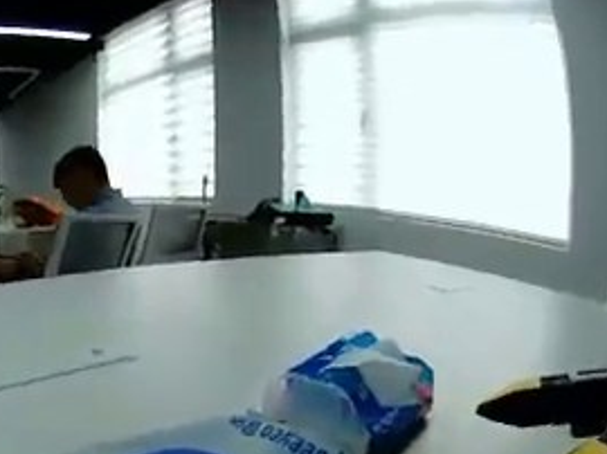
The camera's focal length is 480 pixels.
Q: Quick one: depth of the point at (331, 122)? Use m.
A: The camera is 2.96 m from the point at (331, 122).
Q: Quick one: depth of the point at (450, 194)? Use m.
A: The camera is 2.40 m from the point at (450, 194).
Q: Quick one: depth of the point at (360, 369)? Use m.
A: The camera is 0.35 m from the point at (360, 369).
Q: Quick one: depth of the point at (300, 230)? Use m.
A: The camera is 2.60 m from the point at (300, 230).
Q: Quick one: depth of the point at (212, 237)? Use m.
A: The camera is 3.14 m from the point at (212, 237).
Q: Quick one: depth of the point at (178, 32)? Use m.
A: The camera is 4.00 m from the point at (178, 32).
